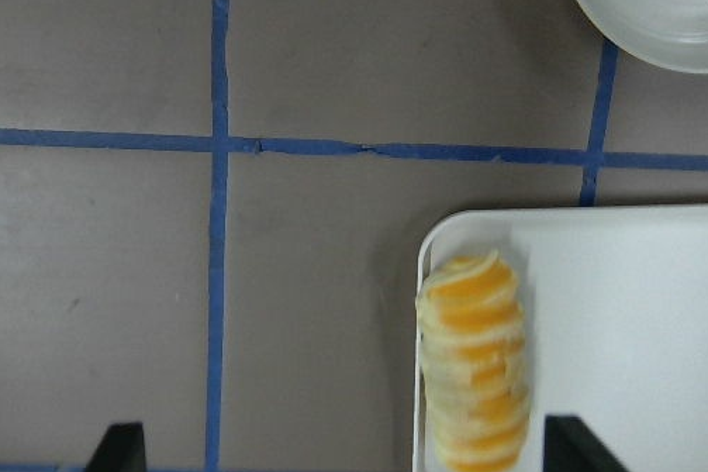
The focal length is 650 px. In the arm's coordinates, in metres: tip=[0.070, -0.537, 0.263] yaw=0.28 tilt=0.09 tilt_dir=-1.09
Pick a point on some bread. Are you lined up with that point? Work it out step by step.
Bread: pixel (468, 309)
Where the gripper would land: (305, 210)
Offset right in the image ≈ 0.094 m
Offset up in the image ≈ -0.053 m
Image right, in the arm's axes = (cos(yaw), sin(yaw)) = (cos(0.28), sin(0.28)) = (0.961, 0.276)
Image up, in the arm's axes = (-sin(yaw), cos(yaw)) = (-0.276, 0.961)
Move = offset right × image right + offset up × image up = 0.094 × (0.961, 0.276) + (-0.053) × (-0.276, 0.961) = (0.105, -0.025) m
New position = tip + move = (0.070, -0.537) + (0.105, -0.025) = (0.175, -0.562) m
Length of the move = √(0.105² + (-0.025)²) = 0.108 m
Lined up (within 0.02 m)? 0.108 ≥ 0.02, so no
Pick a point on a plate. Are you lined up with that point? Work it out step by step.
Plate: pixel (631, 288)
Where the gripper would land: (305, 210)
Offset right in the image ≈ 0.214 m
Offset up in the image ≈ -0.058 m
Image right, in the arm's axes = (cos(yaw), sin(yaw)) = (cos(0.28), sin(0.28)) = (0.961, 0.276)
Image up, in the arm's axes = (-sin(yaw), cos(yaw)) = (-0.276, 0.961)
Move = offset right × image right + offset up × image up = 0.214 × (0.961, 0.276) + (-0.058) × (-0.276, 0.961) = (0.222, 0.003) m
New position = tip + move = (0.070, -0.537) + (0.222, 0.003) = (0.292, -0.534) m
Length of the move = √(0.222² + 0.003²) = 0.222 m
Lined up (within 0.02 m)? 0.222 ≥ 0.02, so no
